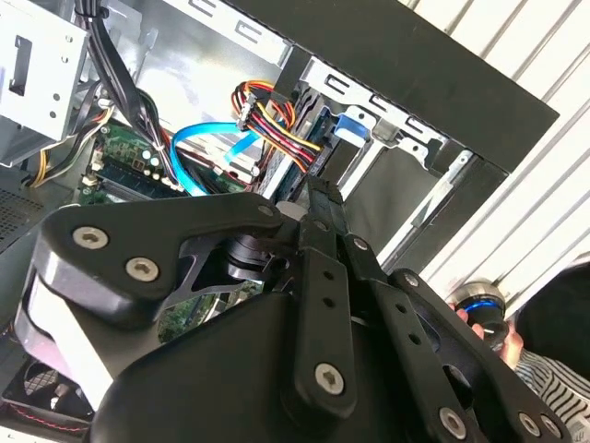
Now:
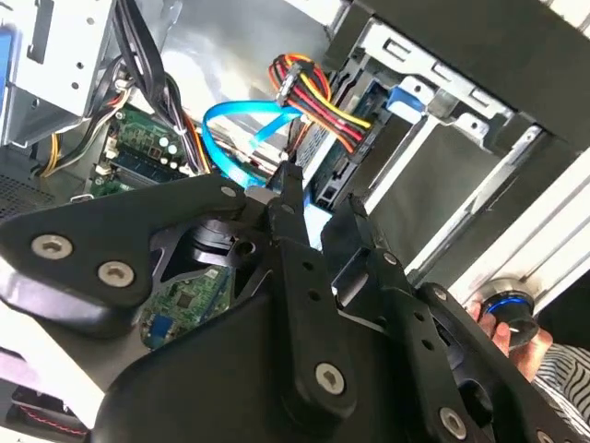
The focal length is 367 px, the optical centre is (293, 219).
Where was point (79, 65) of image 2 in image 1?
[56, 96]
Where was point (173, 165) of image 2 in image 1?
[156, 176]
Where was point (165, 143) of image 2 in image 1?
[148, 156]
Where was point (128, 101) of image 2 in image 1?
[113, 117]
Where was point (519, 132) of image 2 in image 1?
[454, 155]
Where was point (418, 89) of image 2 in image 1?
[361, 116]
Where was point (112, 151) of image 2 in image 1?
[97, 164]
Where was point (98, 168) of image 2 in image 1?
[84, 179]
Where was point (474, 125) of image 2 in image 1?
[415, 148]
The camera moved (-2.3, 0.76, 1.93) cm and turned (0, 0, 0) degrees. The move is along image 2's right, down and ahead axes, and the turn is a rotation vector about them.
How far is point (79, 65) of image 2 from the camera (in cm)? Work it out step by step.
In image 1: (56, 96)
Lens distortion: small
Corrected for the turn = (56, 96) rotated by (0, 0, 0) degrees = (56, 96)
Disparity in y = 96 − 65 = 31 px
Pixels from centre = 96 − 219 = -123 px
Depth = (focal length × move down − pixels from centre × move ahead) / disparity = (367 × 0.76 − (-123) × 1.93) / 31 = (278.92 − (-237.39)) / 31 = 516.31 / 31 = 16.7 cm
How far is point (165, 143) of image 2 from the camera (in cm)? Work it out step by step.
In image 1: (148, 156)
Lens distortion: small
Corrected for the turn = (148, 156) rotated by (0, 0, 0) degrees = (148, 156)
Disparity in x = 148 − 165 = -17 px
Pixels from centre = 148 − 293 = -145 px
Depth = (focal length × move right − pixels from centre × move ahead) / disparity = (367 × (-2.3) − (-145) × 1.93) / (-17) = (-844.1 − (-279.85)) / (-17) = -564.25 / (-17) = 33.2 cm
